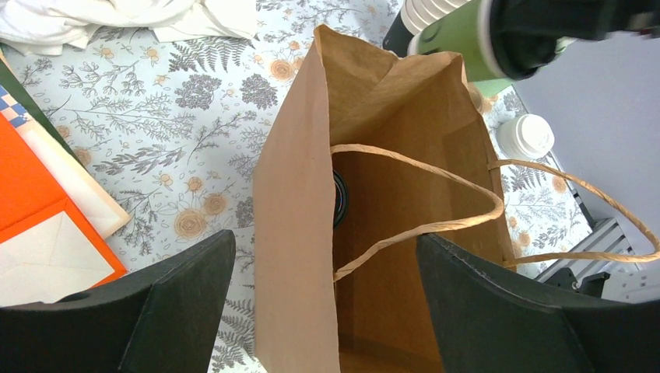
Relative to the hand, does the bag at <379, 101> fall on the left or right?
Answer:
Pretty sure it's right.
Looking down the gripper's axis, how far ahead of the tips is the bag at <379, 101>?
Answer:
Something like 17 centimetres.
